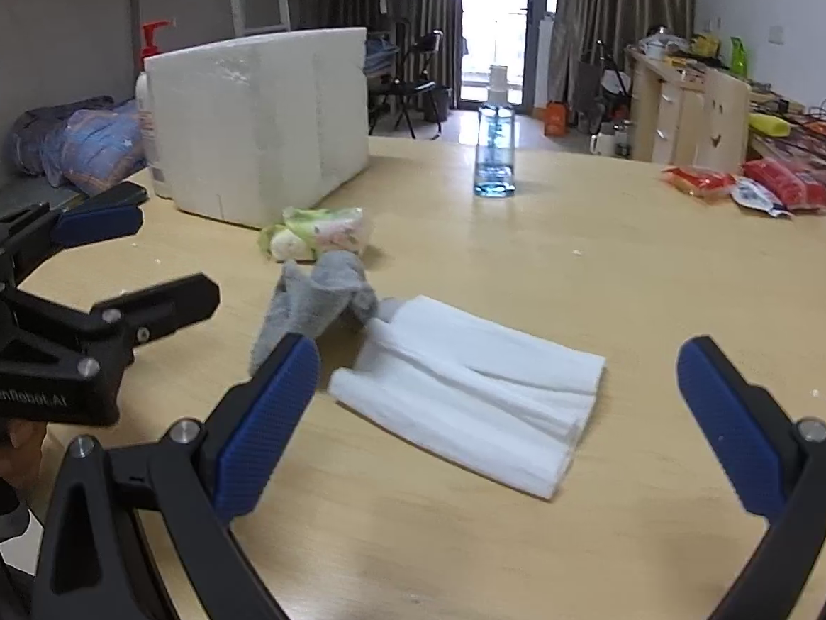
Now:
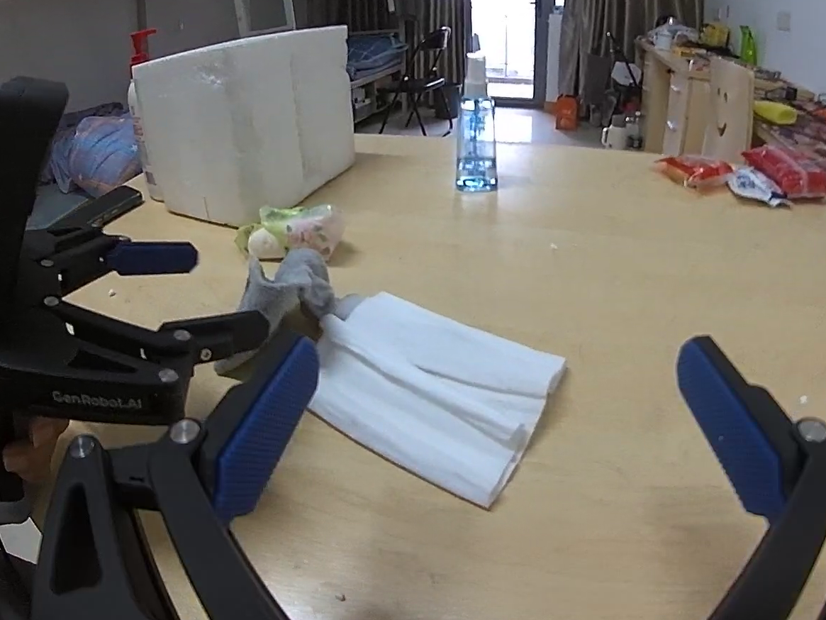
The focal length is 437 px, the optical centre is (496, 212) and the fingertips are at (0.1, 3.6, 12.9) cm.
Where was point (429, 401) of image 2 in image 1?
[484, 401]
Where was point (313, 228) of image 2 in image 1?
[343, 230]
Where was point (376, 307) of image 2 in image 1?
[419, 310]
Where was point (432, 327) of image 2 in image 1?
[479, 330]
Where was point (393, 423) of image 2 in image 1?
[450, 423]
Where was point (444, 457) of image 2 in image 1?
[504, 453]
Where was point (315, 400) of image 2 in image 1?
[364, 403]
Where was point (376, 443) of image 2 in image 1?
[433, 443]
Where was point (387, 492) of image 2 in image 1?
[447, 491]
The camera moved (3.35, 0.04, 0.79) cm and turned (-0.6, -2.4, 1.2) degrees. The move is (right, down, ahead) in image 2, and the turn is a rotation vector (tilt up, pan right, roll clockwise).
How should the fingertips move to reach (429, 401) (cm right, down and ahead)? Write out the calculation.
In image 1: (484, 401)
Lens distortion: small
With the camera's turn undone = (484, 401) rotated by (0.6, 2.4, -1.2) degrees = (506, 396)
Parallax in x = 506 - 429 = 77 px
Pixels from centre = 506 - 496 = 10 px
Depth = (focal length · move right - pixels from centre · move ahead) / parallax = (437 · 3.35 - 10 · 0.79) / 77 = (1463.95 - 7.9) / 77 = 1456.05 / 77 = 18.9 cm
Right of the camera ≈ -3.1 cm
Down from the camera ≈ 8.8 cm
From the fingertips = (right, down, depth) - fingertips = (-3.1, 8.8, 18.9) - (0.1, 3.6, 12.9) = (-3.2, 5.2, 6.0) cm
Between the fingers? no
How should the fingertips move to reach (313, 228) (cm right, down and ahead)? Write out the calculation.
In image 1: (343, 230)
Lens distortion: too large to triangulate
Estimated depth ≈ 28.1 cm
Right of the camera ≈ -12.6 cm
Down from the camera ≈ 1.1 cm
From the fingertips = (right, down, depth) - fingertips = (-12.6, 1.1, 28.1) - (0.1, 3.6, 12.9) = (-12.7, -2.5, 15.2) cm
Between the fingers? no
